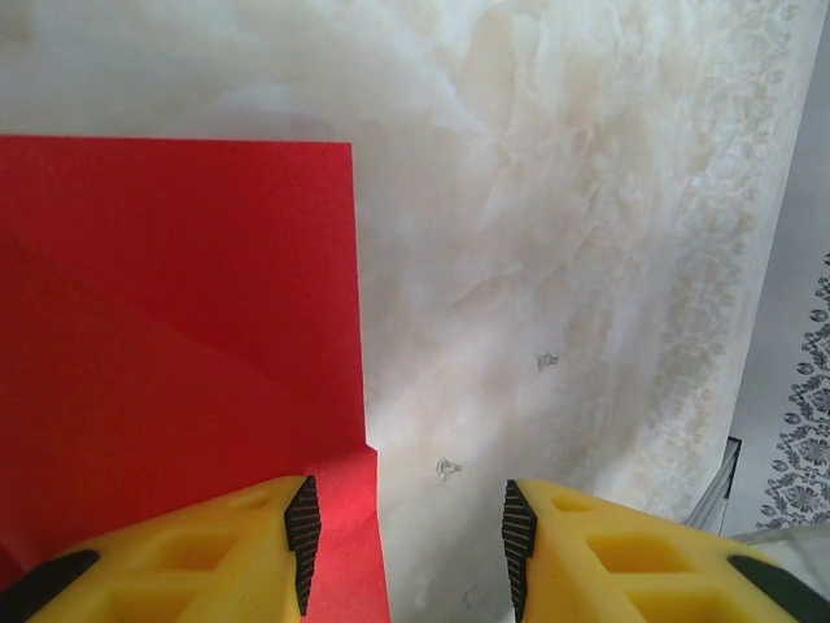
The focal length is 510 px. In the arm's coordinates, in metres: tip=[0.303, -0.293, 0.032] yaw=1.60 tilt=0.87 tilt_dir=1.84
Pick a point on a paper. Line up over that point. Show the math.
Paper: pixel (169, 325)
Spot straight below the gripper: (354, 471)
Offset right in the image ≈ -0.033 m
Offset up in the image ≈ 0.038 m
Image right, in the arm's axes = (cos(yaw), sin(yaw)) = (cos(1.60), sin(1.60)) = (-0.029, 1.000)
Image up, in the arm's axes = (-sin(yaw), cos(yaw)) = (-1.000, -0.029)
Move = offset right * image right + offset up * image up = -0.033 * (-0.029, 1.000) + 0.038 * (-1.000, -0.029) = (-0.037, -0.034) m
Goal = tip + move = (0.303, -0.293) + (-0.037, -0.034) = (0.266, -0.327) m
Distance to move = sqrt((-0.037)^2 + (-0.034)^2) = 0.050 m
Lined up already (within 0.02 m)? 0.050 >= 0.02, so no
